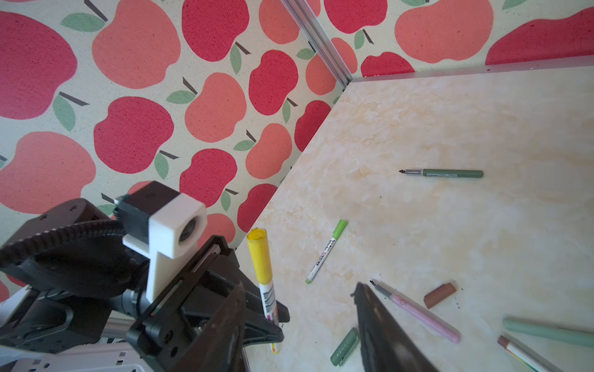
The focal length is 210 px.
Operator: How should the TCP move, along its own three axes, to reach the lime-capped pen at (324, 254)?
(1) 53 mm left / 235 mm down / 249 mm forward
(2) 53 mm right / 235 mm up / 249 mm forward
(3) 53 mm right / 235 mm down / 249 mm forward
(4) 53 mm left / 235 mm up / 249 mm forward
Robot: 3
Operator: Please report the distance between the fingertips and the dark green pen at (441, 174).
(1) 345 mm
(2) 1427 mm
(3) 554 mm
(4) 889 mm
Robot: 1
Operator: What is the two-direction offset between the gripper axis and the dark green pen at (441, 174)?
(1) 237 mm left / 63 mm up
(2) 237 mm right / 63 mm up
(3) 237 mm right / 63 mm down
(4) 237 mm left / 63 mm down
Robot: 3
